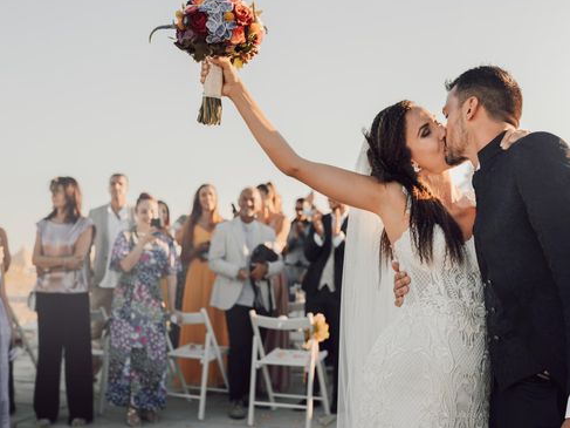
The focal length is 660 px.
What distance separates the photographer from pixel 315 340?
636 cm

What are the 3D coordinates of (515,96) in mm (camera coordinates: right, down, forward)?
(819, -416, 2320)

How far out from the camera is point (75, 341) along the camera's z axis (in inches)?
263

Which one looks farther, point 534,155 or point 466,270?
point 466,270

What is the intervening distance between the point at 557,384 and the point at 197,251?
21.6 ft

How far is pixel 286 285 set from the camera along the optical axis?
27.9 feet

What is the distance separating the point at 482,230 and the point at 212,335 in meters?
5.15

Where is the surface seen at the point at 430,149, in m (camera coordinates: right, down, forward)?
(0.65, -0.29, 2.96)

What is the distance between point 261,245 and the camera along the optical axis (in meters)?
7.31

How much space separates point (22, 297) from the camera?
79.5ft

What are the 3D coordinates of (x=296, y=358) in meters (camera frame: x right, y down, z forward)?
(0.12, 1.42, 6.54)

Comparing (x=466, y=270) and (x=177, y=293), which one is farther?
(x=177, y=293)

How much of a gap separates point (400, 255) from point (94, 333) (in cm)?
605

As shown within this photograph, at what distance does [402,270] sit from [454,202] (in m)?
0.54

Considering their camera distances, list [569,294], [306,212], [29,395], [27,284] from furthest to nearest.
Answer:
[27,284] → [306,212] → [29,395] → [569,294]

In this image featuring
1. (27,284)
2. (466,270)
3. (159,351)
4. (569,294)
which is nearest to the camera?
(569,294)

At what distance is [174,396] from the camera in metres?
7.99

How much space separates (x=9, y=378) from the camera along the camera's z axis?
23.6 ft

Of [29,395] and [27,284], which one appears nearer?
[29,395]

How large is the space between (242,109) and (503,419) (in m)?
1.50

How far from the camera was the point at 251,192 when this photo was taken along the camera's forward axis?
25.0 feet

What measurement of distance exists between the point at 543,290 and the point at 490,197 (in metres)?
0.33

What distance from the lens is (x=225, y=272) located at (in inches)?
284
